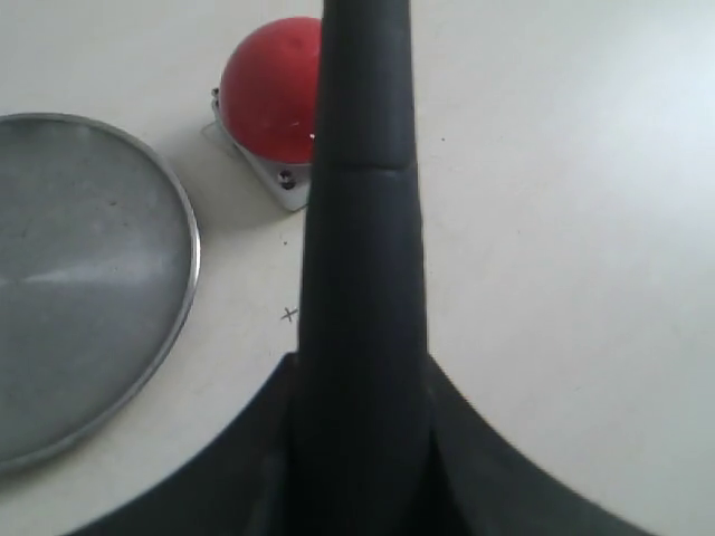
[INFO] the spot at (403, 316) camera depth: 0.08 metres
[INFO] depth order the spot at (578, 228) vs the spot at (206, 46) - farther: The spot at (206, 46)
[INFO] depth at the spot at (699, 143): 0.35 metres
